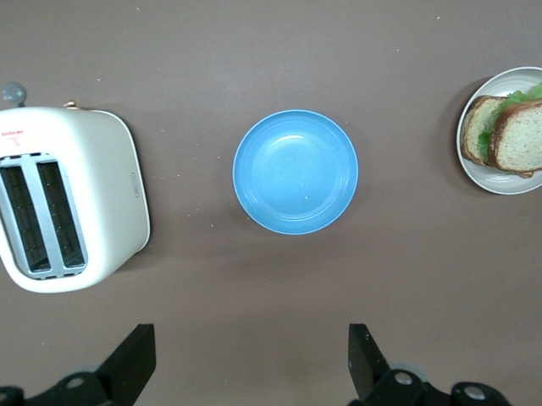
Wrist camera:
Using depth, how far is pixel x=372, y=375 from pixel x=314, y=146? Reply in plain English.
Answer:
roughly 0.440 metres
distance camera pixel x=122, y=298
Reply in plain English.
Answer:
Estimated at 0.575 metres.
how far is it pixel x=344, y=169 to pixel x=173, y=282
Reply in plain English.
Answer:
Best guess: 0.350 metres.
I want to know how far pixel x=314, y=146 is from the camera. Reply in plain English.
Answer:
Looks like 0.524 metres.
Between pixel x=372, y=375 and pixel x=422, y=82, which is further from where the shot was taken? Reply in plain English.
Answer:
Looks like pixel x=422, y=82.
